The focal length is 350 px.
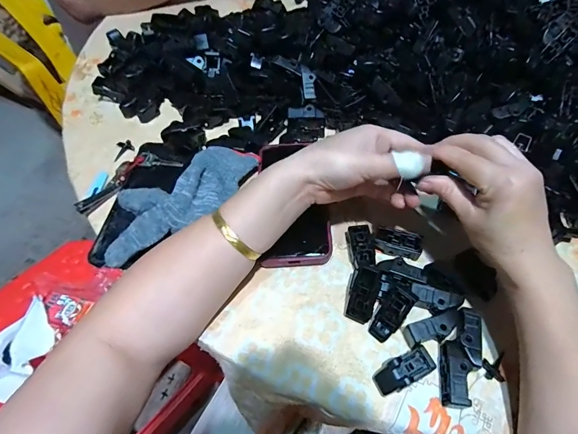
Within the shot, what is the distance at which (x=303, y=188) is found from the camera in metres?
0.293

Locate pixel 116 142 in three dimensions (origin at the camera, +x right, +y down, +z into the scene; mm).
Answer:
(-212, -92, 465)

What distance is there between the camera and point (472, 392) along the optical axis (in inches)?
11.02

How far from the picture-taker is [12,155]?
1.666 m

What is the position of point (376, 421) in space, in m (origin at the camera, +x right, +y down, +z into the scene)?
(0.071, 0.164, 0.278)

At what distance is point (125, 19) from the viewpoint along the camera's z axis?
680 mm

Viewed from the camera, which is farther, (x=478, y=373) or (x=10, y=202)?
(x=10, y=202)

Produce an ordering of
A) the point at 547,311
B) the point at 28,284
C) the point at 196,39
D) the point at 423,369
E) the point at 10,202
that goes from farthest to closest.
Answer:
the point at 10,202
the point at 28,284
the point at 196,39
the point at 423,369
the point at 547,311

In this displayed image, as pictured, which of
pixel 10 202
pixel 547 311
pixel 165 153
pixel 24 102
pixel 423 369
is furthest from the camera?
pixel 24 102

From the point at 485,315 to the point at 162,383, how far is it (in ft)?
3.320

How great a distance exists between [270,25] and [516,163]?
0.368 meters

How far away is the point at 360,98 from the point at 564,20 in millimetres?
264

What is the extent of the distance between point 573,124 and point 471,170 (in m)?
0.240

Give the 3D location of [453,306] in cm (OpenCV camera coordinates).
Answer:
(14.6, 8.0, 30.0)

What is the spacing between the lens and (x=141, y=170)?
0.426 m

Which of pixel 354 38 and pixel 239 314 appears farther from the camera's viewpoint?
pixel 354 38

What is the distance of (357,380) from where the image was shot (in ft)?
0.960

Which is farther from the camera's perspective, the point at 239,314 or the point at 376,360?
the point at 239,314

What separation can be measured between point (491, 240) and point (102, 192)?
403mm

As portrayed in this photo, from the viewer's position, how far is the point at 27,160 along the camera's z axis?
1644mm

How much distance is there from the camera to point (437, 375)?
289 mm

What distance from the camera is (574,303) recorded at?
0.241 meters

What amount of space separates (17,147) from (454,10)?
187.0 cm
